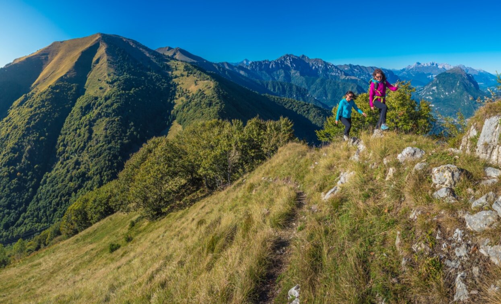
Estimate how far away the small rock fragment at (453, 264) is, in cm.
364.1
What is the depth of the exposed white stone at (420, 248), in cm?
412.5
